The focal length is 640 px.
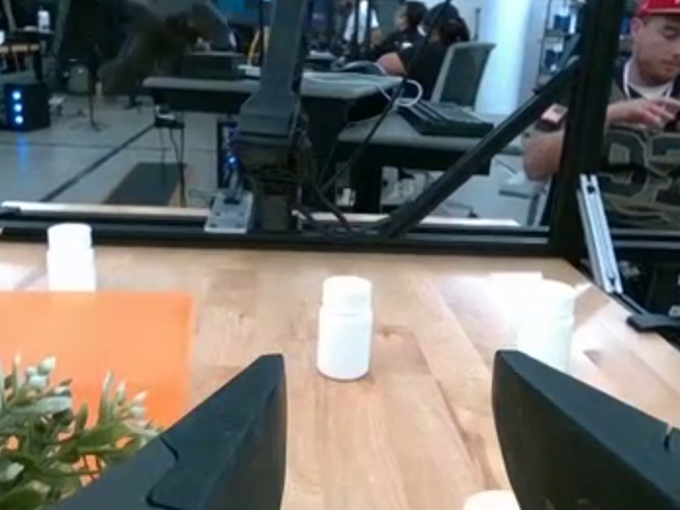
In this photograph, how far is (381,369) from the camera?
0.491 m

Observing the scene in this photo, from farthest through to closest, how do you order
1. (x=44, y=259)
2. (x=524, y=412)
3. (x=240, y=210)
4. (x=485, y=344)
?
(x=240, y=210)
(x=44, y=259)
(x=485, y=344)
(x=524, y=412)

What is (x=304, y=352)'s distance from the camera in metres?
0.506

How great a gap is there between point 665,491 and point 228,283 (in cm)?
58.7

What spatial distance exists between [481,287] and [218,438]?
0.616 metres

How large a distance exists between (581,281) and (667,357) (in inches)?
6.83

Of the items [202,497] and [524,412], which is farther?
[524,412]

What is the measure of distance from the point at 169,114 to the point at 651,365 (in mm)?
1098

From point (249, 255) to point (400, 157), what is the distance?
0.494 meters

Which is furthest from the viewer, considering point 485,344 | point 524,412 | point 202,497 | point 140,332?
point 485,344

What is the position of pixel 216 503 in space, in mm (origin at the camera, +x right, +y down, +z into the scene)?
(-12, 25, 63)

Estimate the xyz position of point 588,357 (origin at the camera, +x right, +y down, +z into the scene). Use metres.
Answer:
(0.206, 0.085, 0.527)

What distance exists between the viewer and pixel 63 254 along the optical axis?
20.73 inches

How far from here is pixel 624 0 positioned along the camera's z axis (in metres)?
0.682

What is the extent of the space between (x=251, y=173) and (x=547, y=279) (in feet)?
1.158

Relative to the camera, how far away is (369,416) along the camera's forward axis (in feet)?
1.402

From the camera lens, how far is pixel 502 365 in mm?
101

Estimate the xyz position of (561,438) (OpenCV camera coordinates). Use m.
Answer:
(0.028, 0.023, 0.080)

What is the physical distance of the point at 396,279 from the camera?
66.9 cm

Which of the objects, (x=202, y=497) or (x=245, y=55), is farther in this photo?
(x=245, y=55)

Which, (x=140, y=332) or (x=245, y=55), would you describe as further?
(x=245, y=55)

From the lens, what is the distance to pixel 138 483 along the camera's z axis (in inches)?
2.46

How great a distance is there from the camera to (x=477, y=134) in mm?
1130
